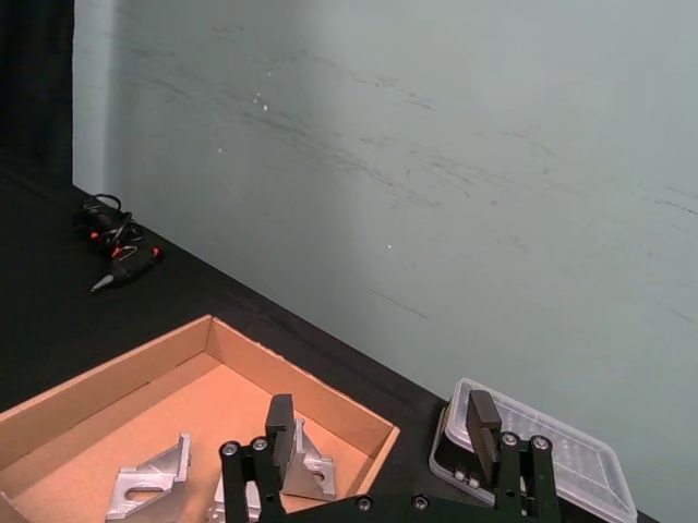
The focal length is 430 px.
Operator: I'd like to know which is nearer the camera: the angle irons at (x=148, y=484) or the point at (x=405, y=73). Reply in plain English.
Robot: The angle irons at (x=148, y=484) is the nearer one.
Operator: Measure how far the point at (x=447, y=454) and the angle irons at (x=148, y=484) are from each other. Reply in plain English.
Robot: 22.9 centimetres or so.
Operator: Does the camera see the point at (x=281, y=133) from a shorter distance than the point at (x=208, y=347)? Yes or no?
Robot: no
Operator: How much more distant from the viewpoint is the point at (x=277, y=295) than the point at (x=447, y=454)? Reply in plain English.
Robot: Around 52.4 centimetres deeper.
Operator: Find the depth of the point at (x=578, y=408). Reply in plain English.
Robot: 66.6 centimetres.
